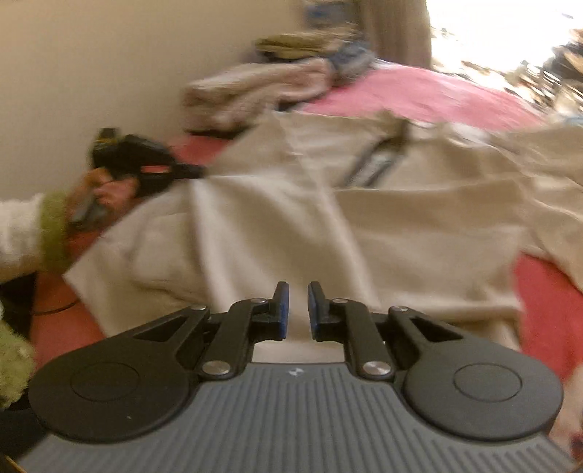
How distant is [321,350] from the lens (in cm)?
20.6

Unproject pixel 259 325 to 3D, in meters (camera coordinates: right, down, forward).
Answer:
(-0.014, 0.030, 0.092)

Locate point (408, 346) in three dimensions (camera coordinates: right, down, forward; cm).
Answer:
(3.2, 3.2, 7.1)

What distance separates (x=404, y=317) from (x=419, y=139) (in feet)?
1.206

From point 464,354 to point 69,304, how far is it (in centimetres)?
46.9

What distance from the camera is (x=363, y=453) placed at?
3.5cm

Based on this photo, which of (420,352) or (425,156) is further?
(425,156)

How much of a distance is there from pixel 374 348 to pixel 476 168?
1.119 ft

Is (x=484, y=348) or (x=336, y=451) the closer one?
(x=336, y=451)

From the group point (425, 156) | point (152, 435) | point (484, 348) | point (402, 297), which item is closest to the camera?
point (152, 435)

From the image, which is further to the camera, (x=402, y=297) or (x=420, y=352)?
(x=402, y=297)

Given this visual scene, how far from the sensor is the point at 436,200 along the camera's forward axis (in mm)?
279

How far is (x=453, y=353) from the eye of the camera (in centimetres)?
5.9

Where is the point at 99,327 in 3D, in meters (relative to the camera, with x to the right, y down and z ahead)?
(-0.255, 0.113, 0.267)

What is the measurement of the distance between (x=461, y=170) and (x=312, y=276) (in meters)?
0.250

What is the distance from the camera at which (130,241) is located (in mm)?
327

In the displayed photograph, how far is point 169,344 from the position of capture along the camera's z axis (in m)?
0.065

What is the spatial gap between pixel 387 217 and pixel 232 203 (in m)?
0.195

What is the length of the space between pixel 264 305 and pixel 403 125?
39.1cm

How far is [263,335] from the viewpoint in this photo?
3.67 inches

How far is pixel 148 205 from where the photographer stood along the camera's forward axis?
369 millimetres

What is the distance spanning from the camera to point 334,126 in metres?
0.428

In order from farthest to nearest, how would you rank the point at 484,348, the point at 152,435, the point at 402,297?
the point at 402,297
the point at 484,348
the point at 152,435
